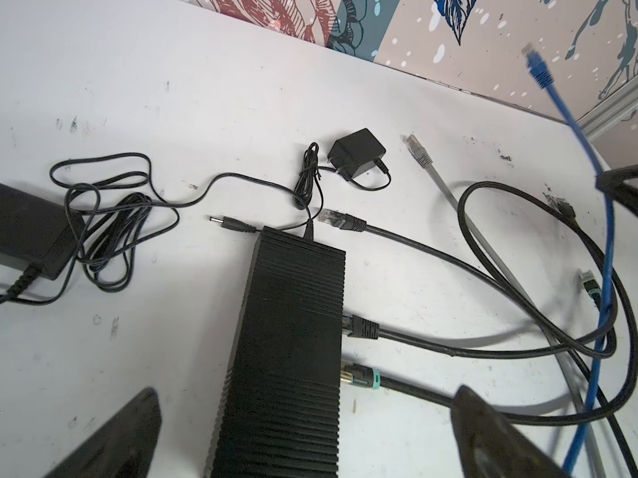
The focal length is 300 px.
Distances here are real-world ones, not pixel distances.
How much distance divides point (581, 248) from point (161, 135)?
533 millimetres

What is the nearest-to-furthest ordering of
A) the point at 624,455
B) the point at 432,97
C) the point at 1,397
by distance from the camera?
1. the point at 1,397
2. the point at 624,455
3. the point at 432,97

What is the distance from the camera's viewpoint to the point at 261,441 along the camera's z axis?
0.153 m

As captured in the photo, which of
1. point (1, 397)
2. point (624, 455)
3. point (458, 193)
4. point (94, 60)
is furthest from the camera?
point (458, 193)

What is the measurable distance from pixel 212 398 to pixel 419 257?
21.3 centimetres

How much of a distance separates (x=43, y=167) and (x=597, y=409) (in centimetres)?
47.2

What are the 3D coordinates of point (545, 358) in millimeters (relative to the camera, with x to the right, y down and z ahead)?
(217, 107, 301)

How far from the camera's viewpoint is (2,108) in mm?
201

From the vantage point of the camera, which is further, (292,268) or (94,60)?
(94,60)

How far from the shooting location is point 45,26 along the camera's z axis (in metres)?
0.248

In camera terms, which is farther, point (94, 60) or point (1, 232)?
point (94, 60)

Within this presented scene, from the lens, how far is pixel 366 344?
0.231m

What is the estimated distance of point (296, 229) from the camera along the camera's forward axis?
10.00 inches

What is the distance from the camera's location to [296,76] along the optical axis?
36.0cm

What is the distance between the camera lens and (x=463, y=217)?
33.3 centimetres

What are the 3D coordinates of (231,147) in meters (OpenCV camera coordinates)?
(-0.081, -0.079, 0.268)

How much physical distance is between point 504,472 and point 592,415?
0.281m

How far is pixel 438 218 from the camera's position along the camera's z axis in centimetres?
33.7

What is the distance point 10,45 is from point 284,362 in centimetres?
32.0

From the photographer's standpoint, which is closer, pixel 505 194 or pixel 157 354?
pixel 157 354

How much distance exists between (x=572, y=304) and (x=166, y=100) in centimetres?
47.9

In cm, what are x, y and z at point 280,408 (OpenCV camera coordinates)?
(-2.2, 8.6, 16.4)

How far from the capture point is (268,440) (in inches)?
6.11
